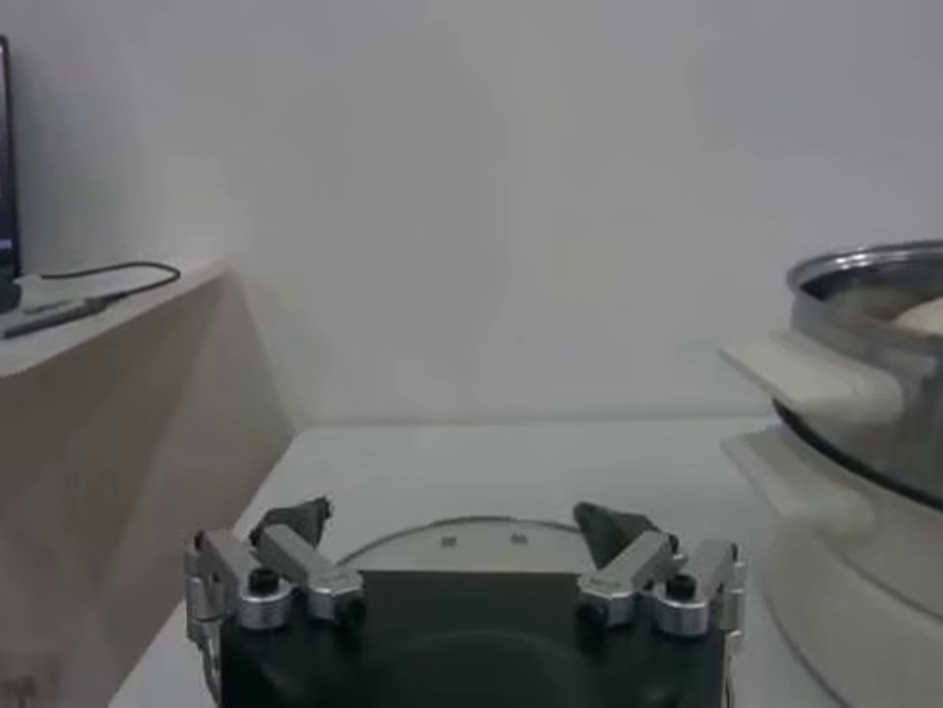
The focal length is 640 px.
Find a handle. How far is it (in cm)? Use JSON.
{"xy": [822, 383], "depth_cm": 28.3}
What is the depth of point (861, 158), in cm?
60.9
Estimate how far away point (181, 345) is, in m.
0.753
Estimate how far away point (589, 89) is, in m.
0.623
